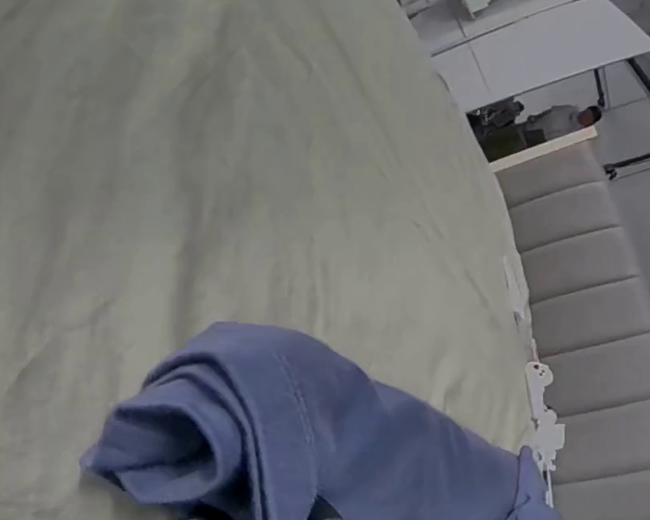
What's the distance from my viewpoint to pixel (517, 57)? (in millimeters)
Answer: Roughly 2955 mm.
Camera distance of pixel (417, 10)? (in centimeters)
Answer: It's about 409.0 cm away.
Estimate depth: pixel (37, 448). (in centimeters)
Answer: 9.1 cm from the camera.
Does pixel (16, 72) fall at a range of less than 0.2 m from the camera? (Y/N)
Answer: Y
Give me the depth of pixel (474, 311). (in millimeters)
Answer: Pixel (474, 311) sits about 572 mm away.
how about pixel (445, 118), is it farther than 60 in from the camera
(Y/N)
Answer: N
